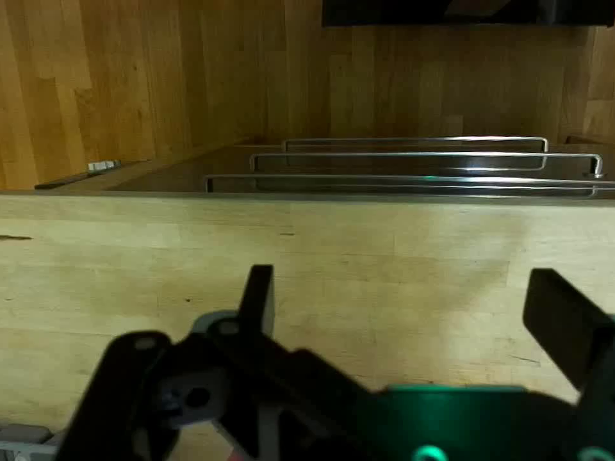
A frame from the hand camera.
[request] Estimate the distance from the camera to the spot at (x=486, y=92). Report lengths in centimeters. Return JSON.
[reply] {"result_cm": 117.0}
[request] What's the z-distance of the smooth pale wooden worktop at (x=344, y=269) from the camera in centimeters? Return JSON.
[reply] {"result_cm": 39.9}
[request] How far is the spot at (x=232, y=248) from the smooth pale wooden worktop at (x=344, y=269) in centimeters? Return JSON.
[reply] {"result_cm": 9.9}
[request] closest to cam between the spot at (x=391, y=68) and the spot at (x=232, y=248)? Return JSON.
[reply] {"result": "spot at (x=232, y=248)"}
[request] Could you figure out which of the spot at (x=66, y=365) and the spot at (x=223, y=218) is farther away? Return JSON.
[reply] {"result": "spot at (x=66, y=365)"}
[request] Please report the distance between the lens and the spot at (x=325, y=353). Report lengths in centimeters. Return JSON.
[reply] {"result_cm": 42.6}
